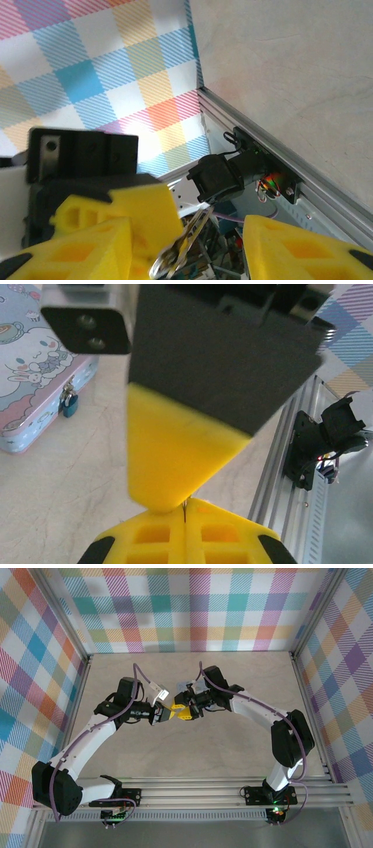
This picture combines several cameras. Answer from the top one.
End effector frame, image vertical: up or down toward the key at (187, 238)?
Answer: down
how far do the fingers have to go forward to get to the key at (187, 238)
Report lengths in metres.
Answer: roughly 0.006 m
